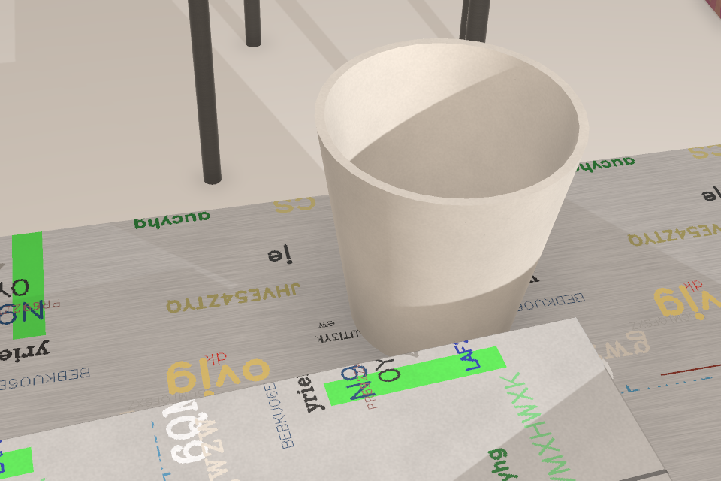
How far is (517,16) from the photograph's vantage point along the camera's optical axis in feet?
6.953

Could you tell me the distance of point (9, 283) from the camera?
0.412 metres

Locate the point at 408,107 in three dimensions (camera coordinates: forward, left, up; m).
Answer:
(0.391, -0.017, 0.046)

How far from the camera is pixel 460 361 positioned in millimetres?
301

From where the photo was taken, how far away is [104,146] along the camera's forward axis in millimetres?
1804

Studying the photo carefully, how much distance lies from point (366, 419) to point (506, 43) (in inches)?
72.02

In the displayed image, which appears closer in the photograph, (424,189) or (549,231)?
(549,231)

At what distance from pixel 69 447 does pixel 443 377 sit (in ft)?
0.316

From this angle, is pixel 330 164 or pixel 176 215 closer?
pixel 330 164

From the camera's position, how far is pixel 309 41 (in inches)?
80.23

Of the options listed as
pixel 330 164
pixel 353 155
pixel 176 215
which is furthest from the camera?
pixel 176 215

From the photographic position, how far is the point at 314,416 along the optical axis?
0.286 meters

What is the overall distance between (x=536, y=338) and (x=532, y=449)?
0.037 meters

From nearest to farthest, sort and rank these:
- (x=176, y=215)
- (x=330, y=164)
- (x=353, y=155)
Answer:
(x=330, y=164) < (x=353, y=155) < (x=176, y=215)

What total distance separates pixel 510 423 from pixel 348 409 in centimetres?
4.1

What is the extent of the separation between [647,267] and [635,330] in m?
0.034

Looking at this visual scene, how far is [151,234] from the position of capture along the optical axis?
433 millimetres

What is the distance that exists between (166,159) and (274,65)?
0.309 metres

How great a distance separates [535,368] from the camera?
29.9cm

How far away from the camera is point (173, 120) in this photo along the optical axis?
185.8cm

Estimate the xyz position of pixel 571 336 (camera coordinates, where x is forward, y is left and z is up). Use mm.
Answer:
(308, -58, -26)

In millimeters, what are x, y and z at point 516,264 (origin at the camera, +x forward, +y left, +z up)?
(353, -49, -7)
